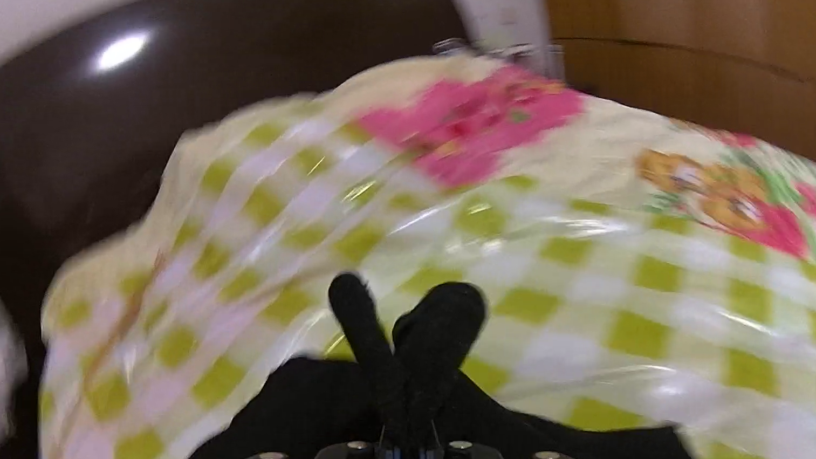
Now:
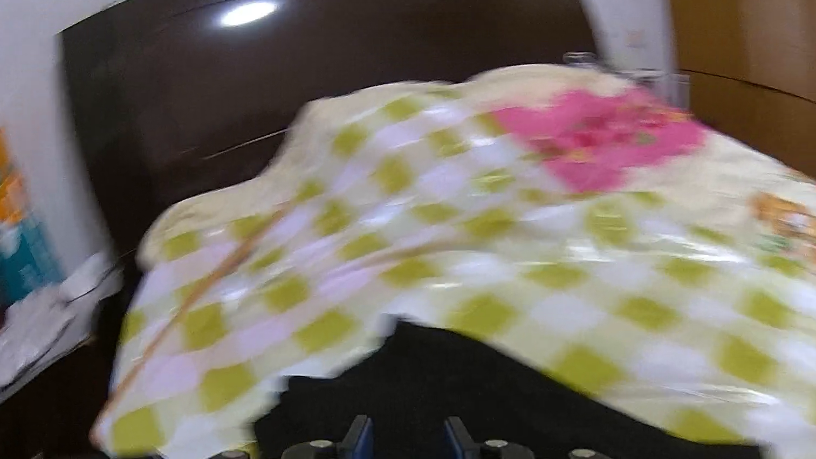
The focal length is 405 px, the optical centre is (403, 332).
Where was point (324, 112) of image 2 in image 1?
[191, 150]
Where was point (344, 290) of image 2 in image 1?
[230, 336]
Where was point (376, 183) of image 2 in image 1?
[247, 216]
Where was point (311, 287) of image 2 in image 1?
[199, 338]
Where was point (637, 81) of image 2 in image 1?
[508, 58]
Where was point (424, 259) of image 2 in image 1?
[301, 289]
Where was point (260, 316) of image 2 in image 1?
[157, 377]
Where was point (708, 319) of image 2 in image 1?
[595, 298]
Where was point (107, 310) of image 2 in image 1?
[20, 395]
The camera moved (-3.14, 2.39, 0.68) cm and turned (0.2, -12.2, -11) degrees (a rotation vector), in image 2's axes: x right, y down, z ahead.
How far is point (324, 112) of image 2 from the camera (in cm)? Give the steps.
Match in image 1: (191, 150)
Lens distortion: too large to triangulate
Estimated depth ≈ 61.4 cm
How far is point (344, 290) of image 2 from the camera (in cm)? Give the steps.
Match in image 1: (230, 336)
Lens distortion: too large to triangulate
Estimated depth ≈ 44.4 cm
